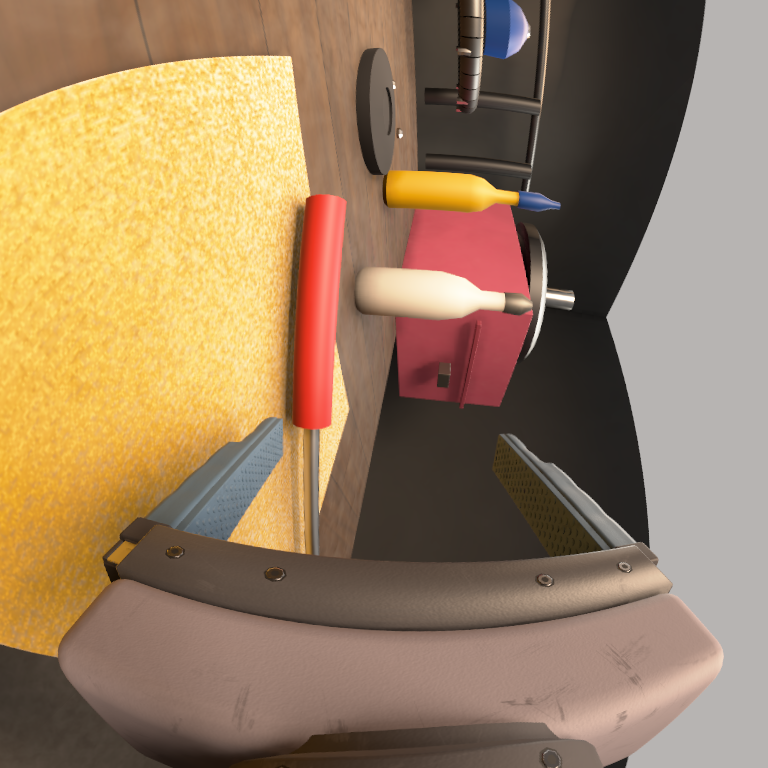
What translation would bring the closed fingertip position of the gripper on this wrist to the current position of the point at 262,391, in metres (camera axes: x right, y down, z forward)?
(-0.103, -0.031, 0.071)

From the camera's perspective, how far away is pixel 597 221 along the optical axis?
2064 millimetres

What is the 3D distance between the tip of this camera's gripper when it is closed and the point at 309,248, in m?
0.185

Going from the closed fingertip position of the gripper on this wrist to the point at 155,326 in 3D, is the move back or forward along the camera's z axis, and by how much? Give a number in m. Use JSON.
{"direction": "back", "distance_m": 0.055}

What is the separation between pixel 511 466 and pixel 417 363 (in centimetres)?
109.3

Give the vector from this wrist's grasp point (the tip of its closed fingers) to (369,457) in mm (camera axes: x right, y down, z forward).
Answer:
(-41, 151, 679)

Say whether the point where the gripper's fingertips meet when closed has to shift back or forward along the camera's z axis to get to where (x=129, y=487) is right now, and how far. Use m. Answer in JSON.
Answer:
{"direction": "back", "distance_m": 0.069}

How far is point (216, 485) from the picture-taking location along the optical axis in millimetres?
115

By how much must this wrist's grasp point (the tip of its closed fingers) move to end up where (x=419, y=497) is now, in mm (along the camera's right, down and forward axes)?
(208, 641, 1815)

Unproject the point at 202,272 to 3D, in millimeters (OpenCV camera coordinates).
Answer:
(-106, -65, 180)

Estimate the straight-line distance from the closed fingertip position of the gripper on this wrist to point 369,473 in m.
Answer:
1.995

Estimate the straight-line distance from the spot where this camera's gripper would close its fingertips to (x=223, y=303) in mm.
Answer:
140

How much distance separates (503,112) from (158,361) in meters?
2.367

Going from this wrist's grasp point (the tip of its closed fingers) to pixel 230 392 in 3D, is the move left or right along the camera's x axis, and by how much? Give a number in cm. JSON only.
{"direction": "left", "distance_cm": 11.1}

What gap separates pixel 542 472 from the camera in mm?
148

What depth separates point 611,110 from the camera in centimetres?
137.8

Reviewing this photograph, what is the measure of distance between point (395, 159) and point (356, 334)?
1.769 ft

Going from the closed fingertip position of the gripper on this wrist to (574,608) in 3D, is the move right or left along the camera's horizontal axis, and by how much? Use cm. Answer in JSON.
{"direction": "right", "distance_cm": 3.5}

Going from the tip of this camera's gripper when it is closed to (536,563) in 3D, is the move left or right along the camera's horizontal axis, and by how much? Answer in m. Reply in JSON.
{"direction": "right", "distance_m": 0.032}

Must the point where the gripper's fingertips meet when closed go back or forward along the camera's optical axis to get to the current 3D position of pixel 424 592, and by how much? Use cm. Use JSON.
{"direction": "back", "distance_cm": 14.3}
